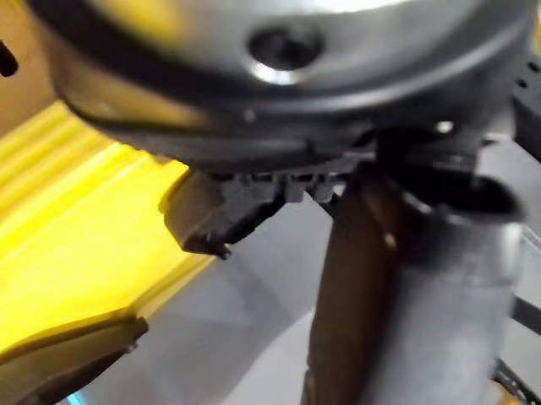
Query: Is the spot at pixel 108,224 nearer to the point the photo was taken from than the spot at pixel 412,348? Answer in JSON.
Result: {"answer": false}
Query: Depth to the spot at pixel 185,17, please. Answer in mm. Answer in JSON.
Result: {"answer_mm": 42}
Query: Please tell me the depth of the spot at pixel 162,189 as seen from the camera. Answer in mm. Answer in JSON.
Result: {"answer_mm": 157}
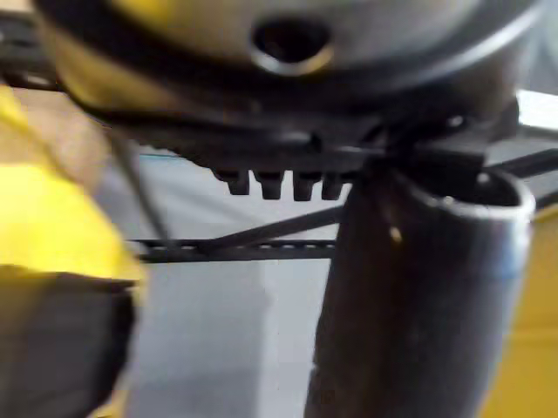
Query: Is the spot at pixel 425,185 nearer to the point the photo was taken from than the spot at pixel 27,350? Answer in JSON.
Result: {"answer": true}
Query: Depth to the spot at pixel 391,320, please. Answer in mm. Answer in JSON.
Result: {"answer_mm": 56}
Query: Please tell me the depth of the spot at pixel 393,385 as seen from the camera. Answer in mm. Answer in JSON.
Result: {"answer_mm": 60}
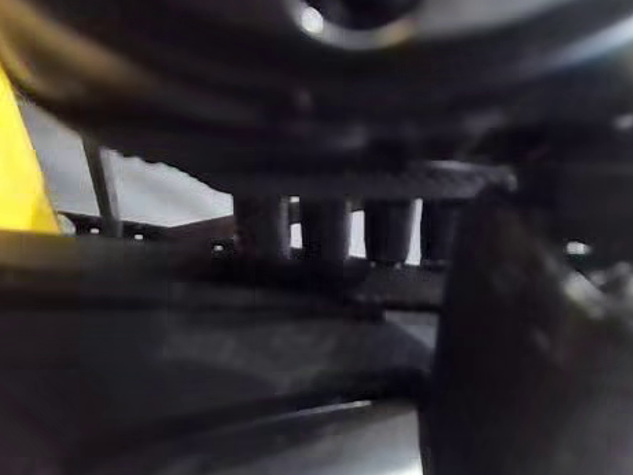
Query: Depth to the spot at pixel 72,321, please. Answer in mm. Answer in JSON.
Result: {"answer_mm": 70}
Query: Please tell me the depth of the spot at pixel 105,247 as seen from the camera. Answer in mm. Answer in JSON.
Result: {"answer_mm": 78}
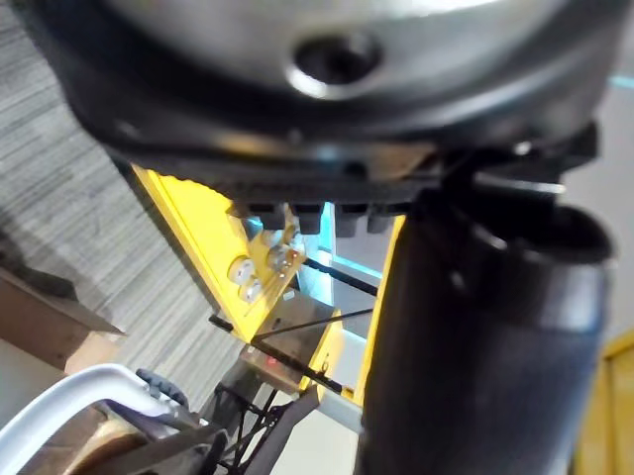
Query: Depth to the spot at pixel 503,192, please. Answer in mm. Answer in JSON.
Result: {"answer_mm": 51}
Query: Please tell me the depth of the spot at pixel 73,149 as seen from the camera. Answer in mm. Answer in JSON.
Result: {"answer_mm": 683}
